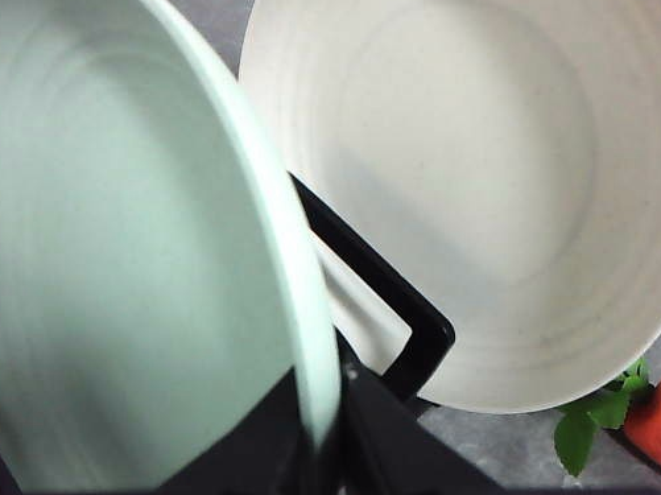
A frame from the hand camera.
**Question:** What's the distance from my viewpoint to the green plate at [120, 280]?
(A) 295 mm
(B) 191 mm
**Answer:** (B) 191 mm

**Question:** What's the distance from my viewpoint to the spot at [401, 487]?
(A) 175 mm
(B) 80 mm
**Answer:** (B) 80 mm

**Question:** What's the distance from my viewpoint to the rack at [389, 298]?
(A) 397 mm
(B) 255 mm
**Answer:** (B) 255 mm

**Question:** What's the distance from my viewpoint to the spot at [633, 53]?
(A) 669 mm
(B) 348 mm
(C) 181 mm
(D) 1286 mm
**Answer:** (C) 181 mm

